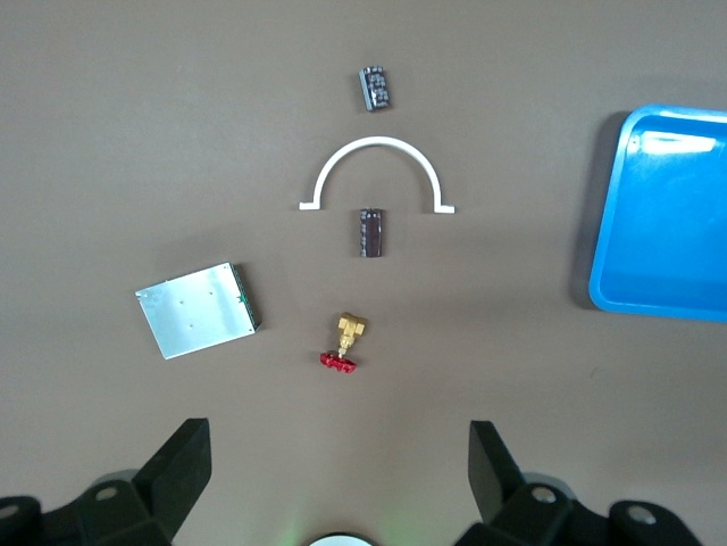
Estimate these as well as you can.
In the end effector frame, the vertical misalignment between the approach axis and the white curved clamp is 20 centimeters up.
To bring the tool in line with the white curved clamp, nudge it right.
With respect to the fingers, the dark brown cylindrical capacitor is located on the right.
The gap between the jaw tips and the small brass fitting is about 43 centimeters.
In the wrist camera image, the vertical offset of the dark brown cylindrical capacitor from the gripper's pointing line is 11 centimeters up.
The forward offset of the white curved clamp from the gripper's fingertips along the tool axis is 40 centimeters.
